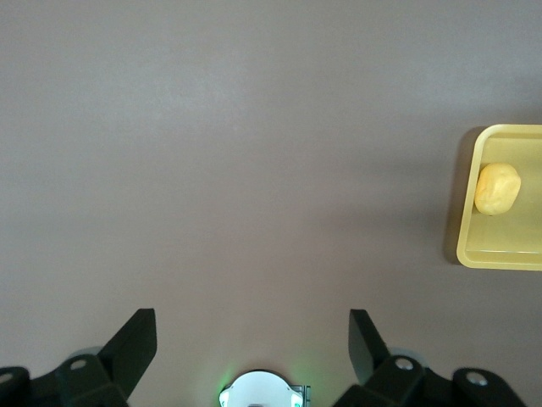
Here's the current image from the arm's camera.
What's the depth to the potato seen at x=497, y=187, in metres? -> 0.545 m.
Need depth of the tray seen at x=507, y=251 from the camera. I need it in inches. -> 24.2 in.
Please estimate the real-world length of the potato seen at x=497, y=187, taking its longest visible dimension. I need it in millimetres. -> 91 mm.
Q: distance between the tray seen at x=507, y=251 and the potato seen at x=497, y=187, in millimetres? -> 151 mm.
